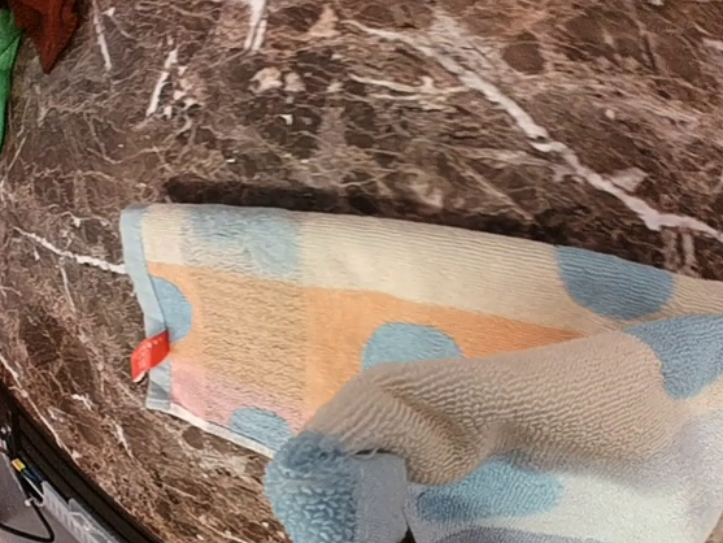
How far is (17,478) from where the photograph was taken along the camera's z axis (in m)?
0.375

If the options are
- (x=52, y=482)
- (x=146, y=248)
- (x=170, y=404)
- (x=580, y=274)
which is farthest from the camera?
(x=52, y=482)

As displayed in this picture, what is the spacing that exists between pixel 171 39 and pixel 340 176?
128 mm

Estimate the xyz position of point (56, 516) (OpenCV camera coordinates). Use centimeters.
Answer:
(-32.8, 26.3, 35.0)

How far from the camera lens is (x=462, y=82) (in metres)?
0.156

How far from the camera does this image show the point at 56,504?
343 millimetres

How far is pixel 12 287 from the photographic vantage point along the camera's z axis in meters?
0.306

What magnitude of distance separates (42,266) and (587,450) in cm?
35.5

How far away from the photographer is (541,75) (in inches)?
5.67

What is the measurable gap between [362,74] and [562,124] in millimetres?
81

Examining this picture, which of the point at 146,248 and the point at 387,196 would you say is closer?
the point at 387,196

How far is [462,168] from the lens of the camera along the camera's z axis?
6.35 inches

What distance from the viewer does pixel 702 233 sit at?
130 millimetres

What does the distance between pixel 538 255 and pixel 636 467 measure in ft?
0.257

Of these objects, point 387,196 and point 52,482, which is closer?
point 387,196

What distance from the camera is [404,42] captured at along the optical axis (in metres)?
0.161

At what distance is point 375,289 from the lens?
167 millimetres

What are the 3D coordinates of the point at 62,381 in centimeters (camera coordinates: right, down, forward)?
(-23.6, 8.6, 29.1)

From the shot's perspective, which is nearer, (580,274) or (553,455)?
(553,455)

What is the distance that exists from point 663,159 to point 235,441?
237 millimetres

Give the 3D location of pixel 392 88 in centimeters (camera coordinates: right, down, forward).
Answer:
(1.2, -7.2, 16.6)

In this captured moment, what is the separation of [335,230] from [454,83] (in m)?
0.072

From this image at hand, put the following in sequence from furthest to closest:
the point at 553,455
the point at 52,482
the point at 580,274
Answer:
1. the point at 52,482
2. the point at 580,274
3. the point at 553,455
